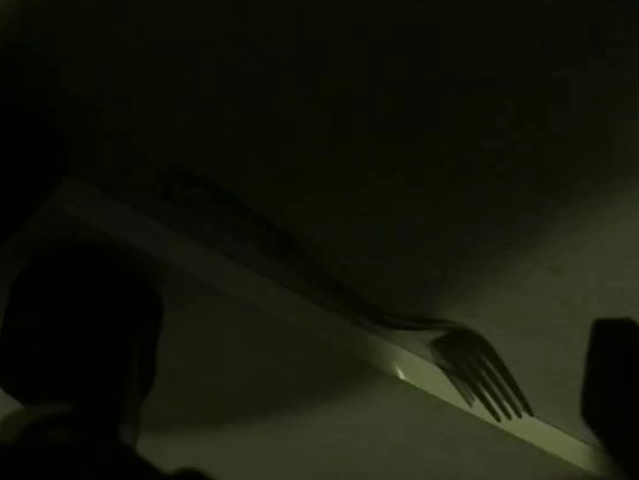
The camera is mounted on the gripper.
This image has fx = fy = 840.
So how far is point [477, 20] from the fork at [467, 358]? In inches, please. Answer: approx. 7.0 in
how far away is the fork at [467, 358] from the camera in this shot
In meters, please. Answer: approx. 0.334 m
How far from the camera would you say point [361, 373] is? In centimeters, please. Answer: approx. 34.2 cm
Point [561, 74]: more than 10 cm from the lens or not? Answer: yep
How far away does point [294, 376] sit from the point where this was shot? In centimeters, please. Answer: approx. 35.3 cm
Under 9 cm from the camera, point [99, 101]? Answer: nope
